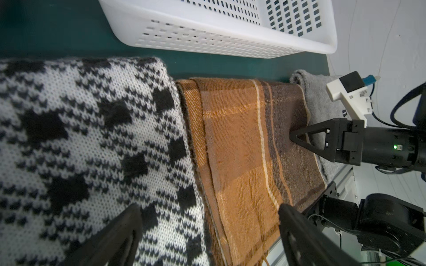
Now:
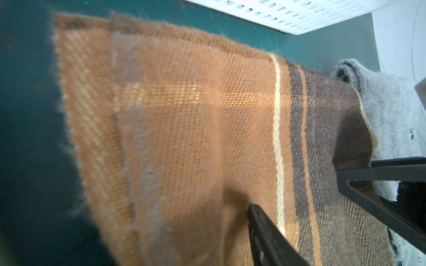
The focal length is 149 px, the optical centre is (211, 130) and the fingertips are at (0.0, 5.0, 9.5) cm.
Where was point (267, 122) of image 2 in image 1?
[255, 116]
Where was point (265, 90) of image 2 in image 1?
[252, 101]
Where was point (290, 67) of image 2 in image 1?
[263, 86]
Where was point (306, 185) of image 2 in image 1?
[273, 143]
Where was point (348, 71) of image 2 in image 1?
[299, 77]
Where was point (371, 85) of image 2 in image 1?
[311, 86]
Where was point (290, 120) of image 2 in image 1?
[265, 112]
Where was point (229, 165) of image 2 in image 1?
[242, 137]
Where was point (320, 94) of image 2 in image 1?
[279, 96]
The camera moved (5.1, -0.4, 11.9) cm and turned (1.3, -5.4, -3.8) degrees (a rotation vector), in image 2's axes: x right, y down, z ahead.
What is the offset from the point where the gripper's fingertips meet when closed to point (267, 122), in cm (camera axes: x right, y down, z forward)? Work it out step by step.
In image 1: (255, 116)
Lens distortion: small
With the camera's turn undone = (255, 116) rotated by (-1.3, 5.4, 3.8) degrees = (271, 123)
Parallax in x = 271 - 267 = 4 px, too small to triangulate
Depth ≈ 10.6 cm
Right of the camera = (x - centre x) * depth / focal length = (267 - 211) * 10.6 / 149 = 4.0 cm
Down from the camera = (y - centre y) * depth / focal length = (122 - 130) * 10.6 / 149 = -0.6 cm
Offset = (right, down, depth) - fingertips = (4.0, -0.6, 10.6) - (0.0, 5.0, 9.5) = (4.0, -5.6, 1.1) cm
Is that point where the fingertips would close? no
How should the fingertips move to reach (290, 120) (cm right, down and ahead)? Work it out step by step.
In image 1: (265, 112)
Lens distortion: small
With the camera's turn undone = (265, 112) rotated by (-1.3, 5.4, 3.8) degrees = (282, 119)
Parallax in x = 282 - 290 = -8 px, too small to triangulate
Depth ≈ 11.7 cm
Right of the camera = (x - centre x) * depth / focal length = (290 - 211) * 11.7 / 149 = 6.2 cm
Down from the camera = (y - centre y) * depth / focal length = (120 - 130) * 11.7 / 149 = -0.8 cm
Offset = (right, down, depth) - fingertips = (6.2, -0.8, 11.7) - (0.0, 5.0, 9.5) = (6.2, -5.8, 2.2) cm
Is that point where the fingertips would close? no
